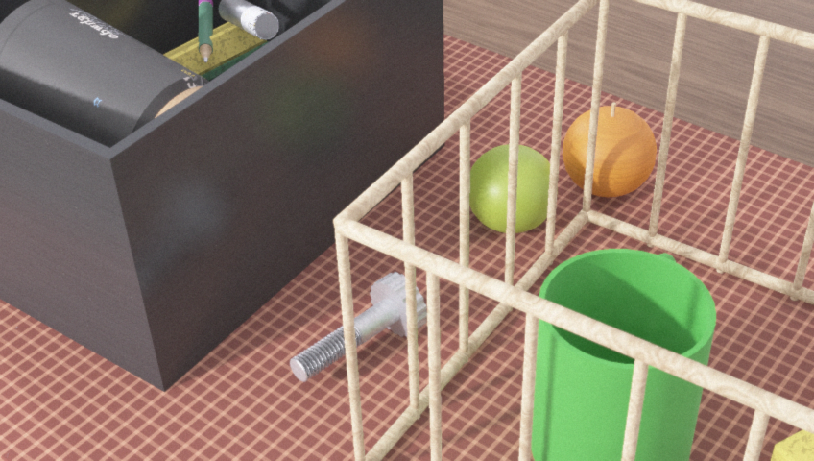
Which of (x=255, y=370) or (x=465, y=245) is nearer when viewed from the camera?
(x=465, y=245)

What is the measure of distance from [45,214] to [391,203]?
0.840 ft

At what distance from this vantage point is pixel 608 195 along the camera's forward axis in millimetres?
799

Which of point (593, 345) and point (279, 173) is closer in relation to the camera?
point (593, 345)

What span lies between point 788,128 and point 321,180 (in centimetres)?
180.6

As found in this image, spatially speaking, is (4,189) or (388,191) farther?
(4,189)

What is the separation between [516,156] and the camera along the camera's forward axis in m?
0.653

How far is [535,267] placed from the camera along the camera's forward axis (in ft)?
2.453

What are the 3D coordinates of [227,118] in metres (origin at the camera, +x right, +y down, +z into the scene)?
(-0.100, -0.062, 0.644)

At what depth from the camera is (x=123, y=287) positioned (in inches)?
25.32

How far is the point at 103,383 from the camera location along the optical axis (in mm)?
692

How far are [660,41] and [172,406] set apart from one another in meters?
2.136

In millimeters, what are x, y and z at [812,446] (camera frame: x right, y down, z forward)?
(212, 112, 604)

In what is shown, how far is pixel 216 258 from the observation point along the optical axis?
2.234 feet

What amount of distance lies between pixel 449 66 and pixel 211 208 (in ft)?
1.165

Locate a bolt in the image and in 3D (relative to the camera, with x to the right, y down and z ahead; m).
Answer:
(366, 326), at (-0.024, 0.057, 0.688)

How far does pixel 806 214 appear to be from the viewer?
79.6cm

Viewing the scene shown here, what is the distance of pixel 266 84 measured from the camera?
662 millimetres

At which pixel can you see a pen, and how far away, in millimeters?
[205, 29], 796 millimeters
